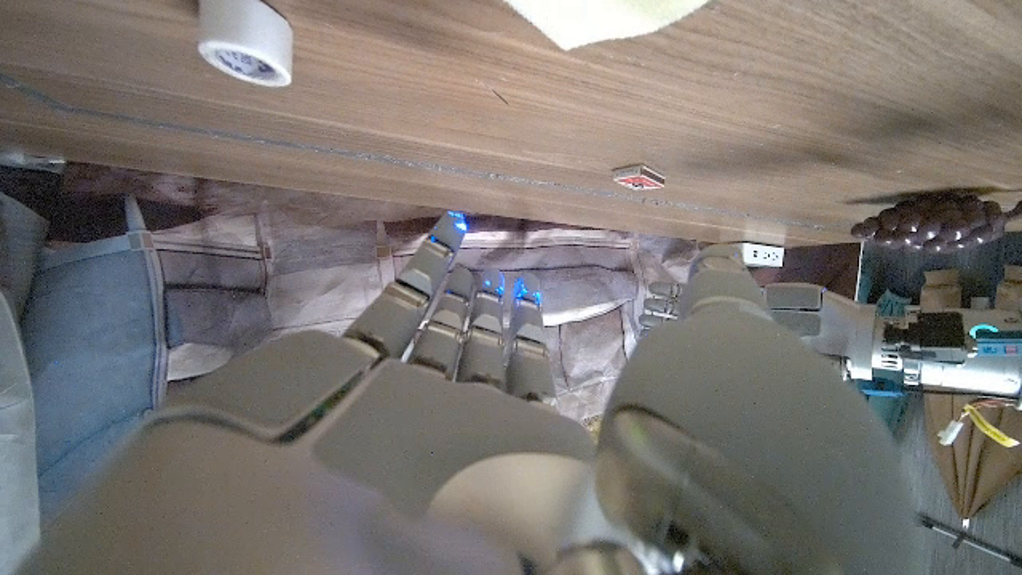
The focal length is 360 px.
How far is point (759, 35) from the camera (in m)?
0.185
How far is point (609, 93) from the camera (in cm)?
24.8
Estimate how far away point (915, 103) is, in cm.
23.8
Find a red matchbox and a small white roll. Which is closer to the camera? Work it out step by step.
Red matchbox: pixel (641, 176), depth ≈ 38.5 cm
Small white roll: pixel (248, 32), depth ≈ 18.1 cm
Comparison: 18.1 < 38.5
Answer: small white roll
